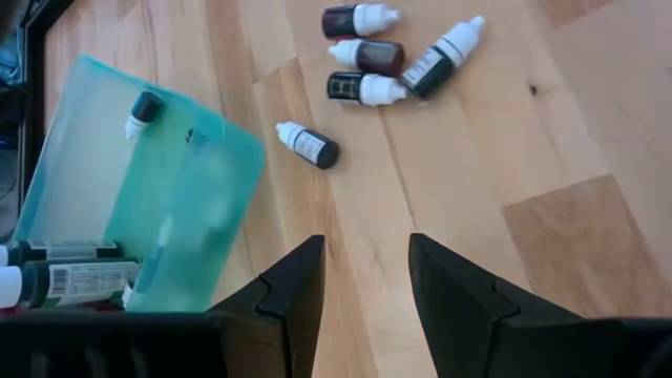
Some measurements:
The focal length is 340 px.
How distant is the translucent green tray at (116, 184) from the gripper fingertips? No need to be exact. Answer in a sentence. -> Measured from the fingertips, the translucent green tray is 0.33 m away.
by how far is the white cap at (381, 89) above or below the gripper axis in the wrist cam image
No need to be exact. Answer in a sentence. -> Looking through the wrist camera, the vertical separation between the gripper's forward line and the white cap at (381, 89) is 0.04 m up.
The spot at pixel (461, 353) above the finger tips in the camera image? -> Nope.
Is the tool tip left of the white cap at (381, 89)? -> yep
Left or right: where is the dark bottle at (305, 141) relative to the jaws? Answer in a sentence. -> With the gripper as reference, the dark bottle at (305, 141) sits to the left.
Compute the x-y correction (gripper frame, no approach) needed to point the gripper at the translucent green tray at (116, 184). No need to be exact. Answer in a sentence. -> Aligning the claw with the translucent green tray at (116, 184) in the gripper frame takes 0.23 m left and 0.05 m down.
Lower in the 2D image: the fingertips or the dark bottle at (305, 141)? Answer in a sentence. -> The fingertips are lower in the 2D image.
